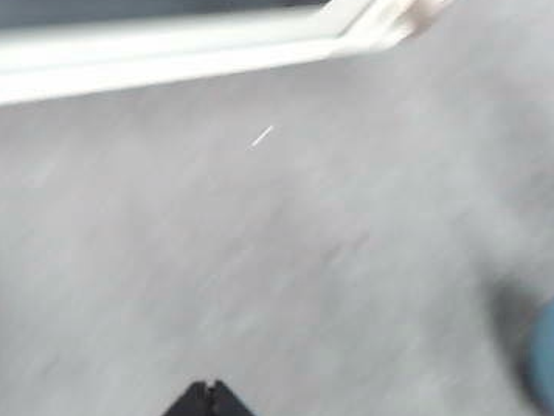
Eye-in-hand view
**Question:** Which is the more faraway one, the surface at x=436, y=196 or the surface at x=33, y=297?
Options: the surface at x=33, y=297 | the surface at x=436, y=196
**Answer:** the surface at x=436, y=196

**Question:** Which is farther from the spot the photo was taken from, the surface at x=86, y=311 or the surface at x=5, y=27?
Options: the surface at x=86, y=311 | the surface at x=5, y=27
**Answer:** the surface at x=86, y=311

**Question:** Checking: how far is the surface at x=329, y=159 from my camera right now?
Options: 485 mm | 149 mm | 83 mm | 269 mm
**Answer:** 485 mm

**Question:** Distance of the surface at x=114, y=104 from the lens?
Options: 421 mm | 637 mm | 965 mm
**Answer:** 421 mm

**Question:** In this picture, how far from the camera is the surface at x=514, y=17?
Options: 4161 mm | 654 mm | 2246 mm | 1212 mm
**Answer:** 654 mm

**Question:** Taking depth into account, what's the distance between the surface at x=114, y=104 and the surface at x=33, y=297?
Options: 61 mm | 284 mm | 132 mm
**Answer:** 132 mm

